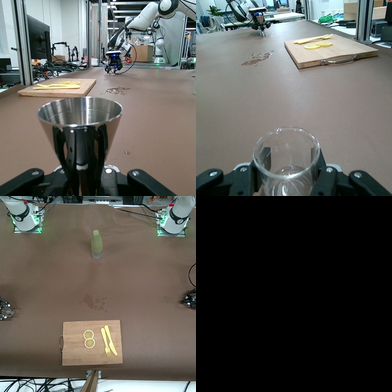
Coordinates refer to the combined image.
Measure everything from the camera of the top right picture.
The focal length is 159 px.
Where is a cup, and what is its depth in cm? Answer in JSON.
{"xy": [286, 161], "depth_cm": 16.5}
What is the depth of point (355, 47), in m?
0.490
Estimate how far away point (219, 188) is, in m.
0.102
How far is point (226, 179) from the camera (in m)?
0.111
